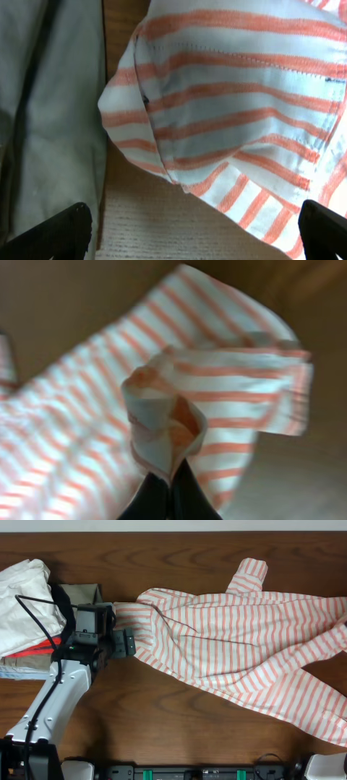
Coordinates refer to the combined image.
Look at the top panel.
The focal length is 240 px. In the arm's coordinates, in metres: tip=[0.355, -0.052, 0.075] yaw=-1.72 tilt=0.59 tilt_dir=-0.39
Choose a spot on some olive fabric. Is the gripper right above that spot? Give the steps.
Olive fabric: at (22, 108)
Going straight down, the gripper lands at: (171, 187)
Gap right in the picture ≈ -0.103 m
Gap up in the picture ≈ 0.054 m
Picture right, in the arm's axes = (cos(yaw), sin(yaw)) = (cos(-1.72), sin(-1.72)) = (-0.149, -0.989)
Picture up, in the arm's axes = (-sin(yaw), cos(yaw)) = (0.989, -0.149)
Move = gap right * picture right + gap up * picture up = -0.103 * (-0.149, -0.989) + 0.054 * (0.989, -0.149) = (0.069, 0.094) m
Goal = tip + move = (0.355, -0.052) + (0.069, 0.094) = (0.424, 0.042) m
Length of the move = sqrt(0.069^2 + 0.094^2) = 0.117 m
Lined up (within 0.02 m)? 0.117 >= 0.02, so no
